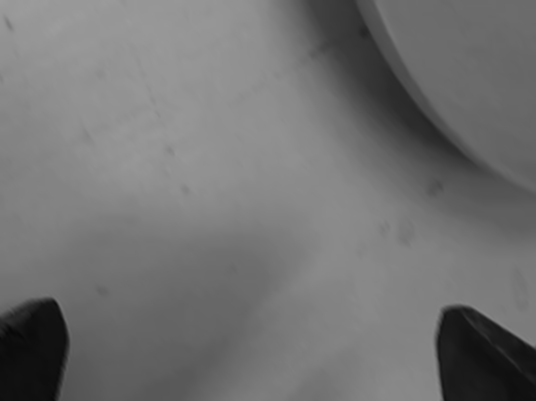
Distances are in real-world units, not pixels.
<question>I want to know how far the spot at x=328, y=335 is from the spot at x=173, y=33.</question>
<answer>About 8.8 centimetres apart.</answer>
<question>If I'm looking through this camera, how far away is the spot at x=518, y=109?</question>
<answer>About 20.6 centimetres.</answer>
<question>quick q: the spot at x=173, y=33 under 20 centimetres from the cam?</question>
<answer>yes</answer>
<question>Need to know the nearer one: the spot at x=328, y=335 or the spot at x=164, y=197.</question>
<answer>The spot at x=164, y=197 sits closer.</answer>
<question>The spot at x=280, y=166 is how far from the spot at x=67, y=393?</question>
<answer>They're about 7.3 centimetres apart.</answer>
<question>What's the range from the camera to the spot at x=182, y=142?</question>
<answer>It's 16.5 centimetres away.</answer>
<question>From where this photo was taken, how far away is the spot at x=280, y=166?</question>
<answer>That's 17.9 centimetres.</answer>
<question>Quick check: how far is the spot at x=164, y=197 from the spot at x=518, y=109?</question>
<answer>~10.6 centimetres</answer>
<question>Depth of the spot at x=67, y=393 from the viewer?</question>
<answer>16.0 centimetres from the camera.</answer>
